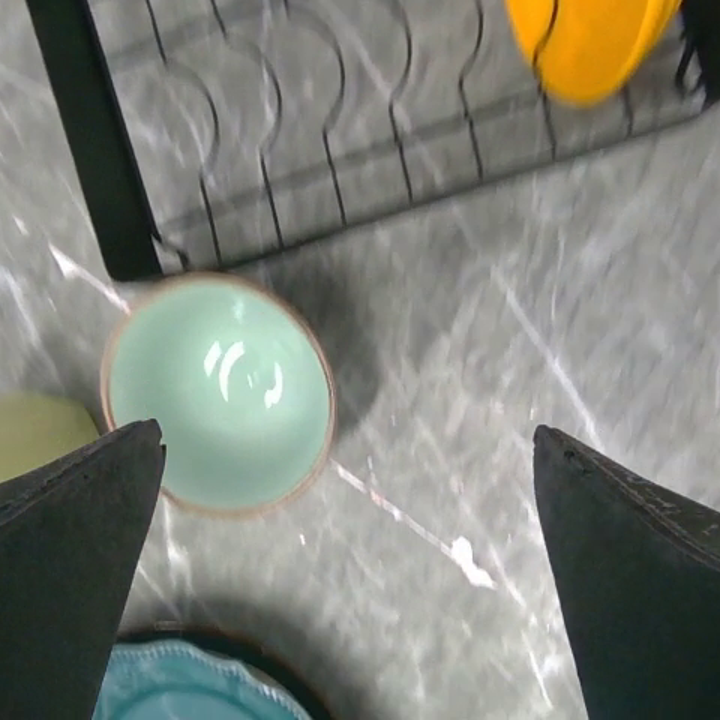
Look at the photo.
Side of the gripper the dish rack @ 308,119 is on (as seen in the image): left
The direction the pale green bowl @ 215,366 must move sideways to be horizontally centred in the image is right.
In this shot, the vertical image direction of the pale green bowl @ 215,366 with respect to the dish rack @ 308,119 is down.
